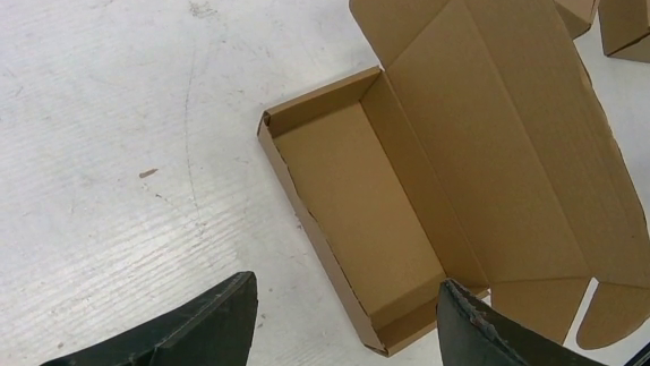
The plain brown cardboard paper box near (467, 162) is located 15.9 centimeters from the end effector's fingertips.
